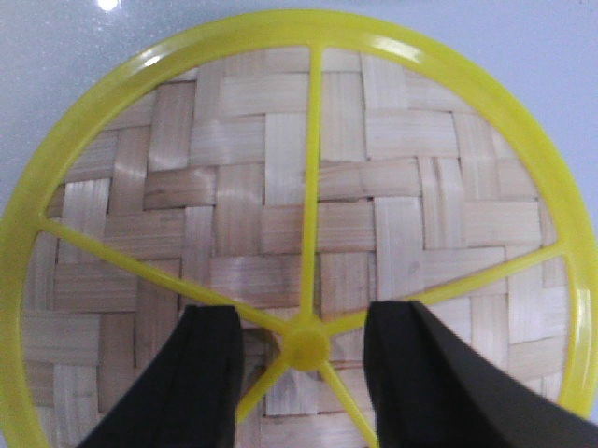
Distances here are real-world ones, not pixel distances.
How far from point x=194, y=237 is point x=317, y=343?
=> The distance is about 5.1 centimetres.
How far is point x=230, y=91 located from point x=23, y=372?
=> Best guess: 11.7 centimetres.
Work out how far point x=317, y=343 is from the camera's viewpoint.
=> It's about 14.0 centimetres away.
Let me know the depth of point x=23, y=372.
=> Its depth is about 15.5 centimetres.
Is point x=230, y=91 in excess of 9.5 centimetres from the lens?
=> yes
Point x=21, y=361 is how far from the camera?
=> 15.5 centimetres, roughly.
